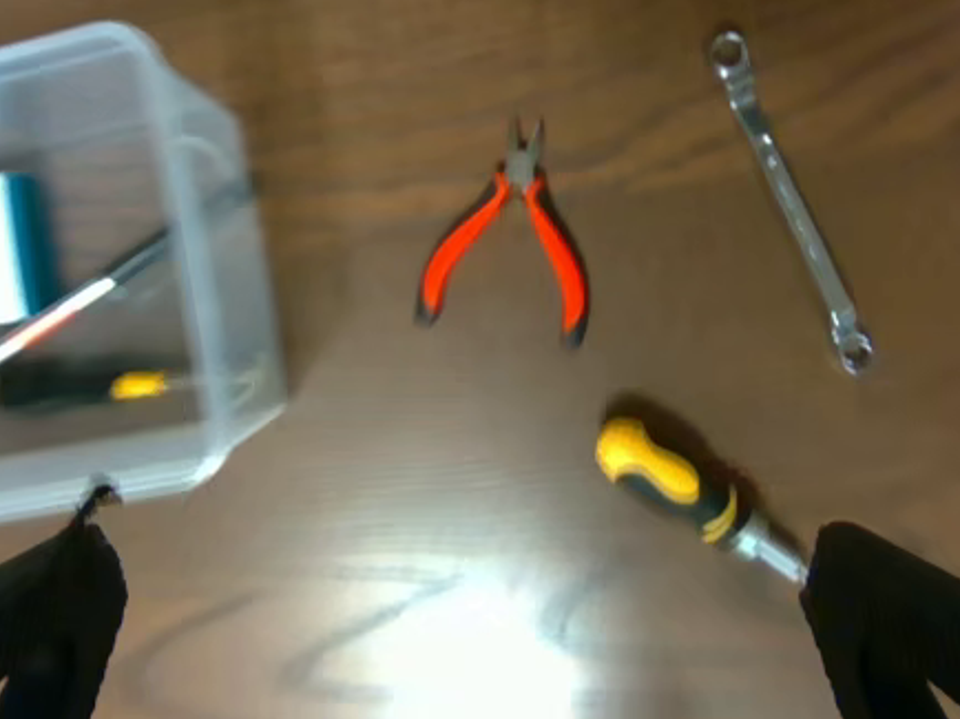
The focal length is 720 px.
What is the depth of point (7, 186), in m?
0.363
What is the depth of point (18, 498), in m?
0.313
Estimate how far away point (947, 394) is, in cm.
32.7
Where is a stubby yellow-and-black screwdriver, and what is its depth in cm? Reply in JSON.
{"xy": [677, 481], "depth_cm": 31.8}
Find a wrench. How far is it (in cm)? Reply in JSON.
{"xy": [726, 47], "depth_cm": 33.4}
